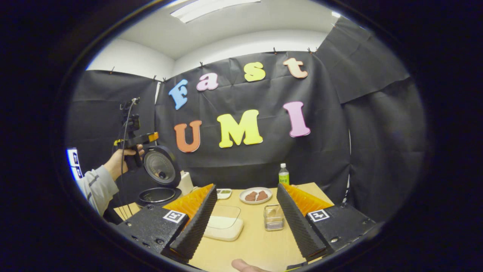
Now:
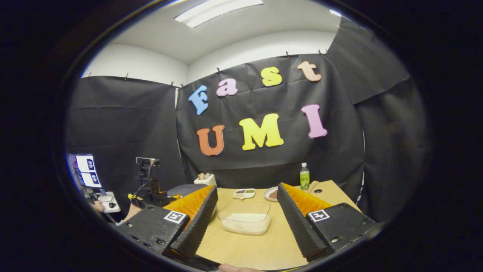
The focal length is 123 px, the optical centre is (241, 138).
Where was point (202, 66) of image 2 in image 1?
[188, 61]
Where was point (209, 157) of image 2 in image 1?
[185, 154]
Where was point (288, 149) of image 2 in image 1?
[267, 148]
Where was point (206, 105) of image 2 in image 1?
[185, 99]
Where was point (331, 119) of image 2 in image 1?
[315, 117]
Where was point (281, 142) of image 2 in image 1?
[260, 140]
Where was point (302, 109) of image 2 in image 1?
[284, 106]
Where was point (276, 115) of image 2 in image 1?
[256, 112]
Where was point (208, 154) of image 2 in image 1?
[184, 150]
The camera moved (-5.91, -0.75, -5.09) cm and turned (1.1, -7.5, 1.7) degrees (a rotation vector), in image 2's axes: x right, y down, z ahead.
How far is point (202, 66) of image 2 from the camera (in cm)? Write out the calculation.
Same point in image 1: (188, 61)
Lens distortion: too large to triangulate
Depth ≈ 179.9 cm
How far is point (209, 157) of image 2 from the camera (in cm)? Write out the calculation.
Same point in image 1: (185, 154)
Lens distortion: too large to triangulate
Depth ≈ 110.5 cm
